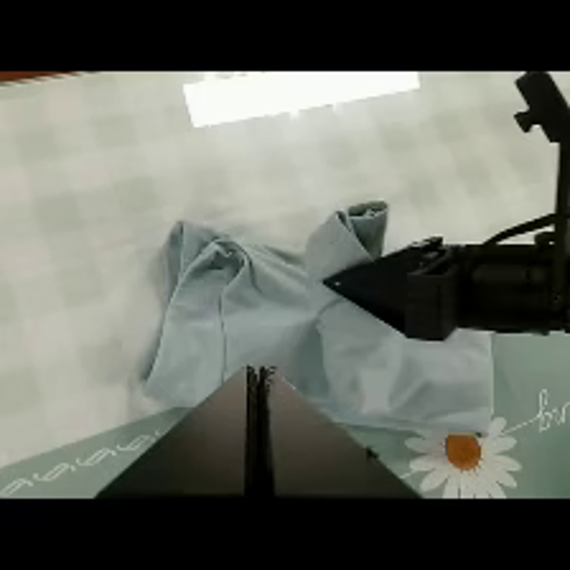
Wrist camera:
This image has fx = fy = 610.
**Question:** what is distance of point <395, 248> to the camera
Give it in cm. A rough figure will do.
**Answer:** 66

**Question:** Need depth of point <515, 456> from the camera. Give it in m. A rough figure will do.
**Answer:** 0.61

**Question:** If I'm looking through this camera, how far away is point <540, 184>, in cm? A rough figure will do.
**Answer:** 74

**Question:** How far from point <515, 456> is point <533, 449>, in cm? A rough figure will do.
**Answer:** 2

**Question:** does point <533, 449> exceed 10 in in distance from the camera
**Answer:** Yes.

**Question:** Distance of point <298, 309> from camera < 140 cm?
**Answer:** Yes.

